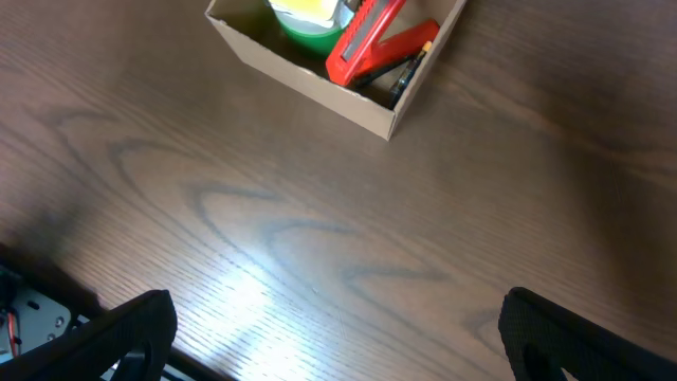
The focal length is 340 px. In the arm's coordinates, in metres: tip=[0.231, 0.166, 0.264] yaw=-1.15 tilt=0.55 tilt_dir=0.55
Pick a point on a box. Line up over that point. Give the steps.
Box: at (243, 20)
Going straight down, the gripper lands at: (356, 251)
Error right in the picture ≈ -0.113 m
Error up in the picture ≈ 0.233 m
Picture right, in the arm's axes = (cos(yaw), sin(yaw)) = (cos(-1.15), sin(-1.15)) = (0.408, -0.913)
Picture up, in the arm's axes = (-sin(yaw), cos(yaw)) = (0.913, 0.408)
Move = error right × picture right + error up × picture up = -0.113 × (0.408, -0.913) + 0.233 × (0.913, 0.408) = (0.167, 0.198) m
Target = tip + move = (0.231, 0.166) + (0.167, 0.198) = (0.398, 0.364) m
Distance to move = √(0.167² + 0.198²) = 0.259 m
Lined up already (within 0.02 m)? 0.259 ≥ 0.02, so no
